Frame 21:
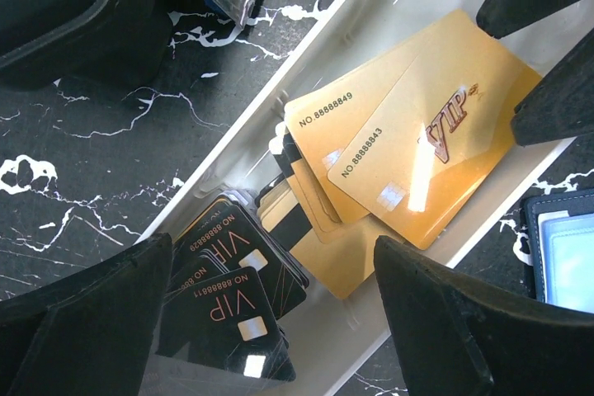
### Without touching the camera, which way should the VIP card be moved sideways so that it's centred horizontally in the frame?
left

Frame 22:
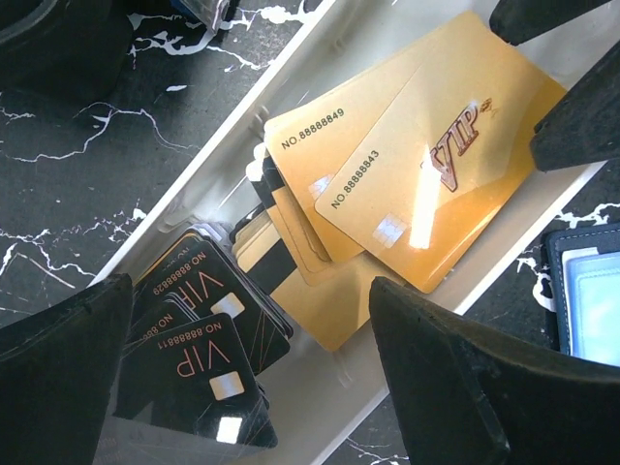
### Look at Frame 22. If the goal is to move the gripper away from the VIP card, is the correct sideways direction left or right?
left

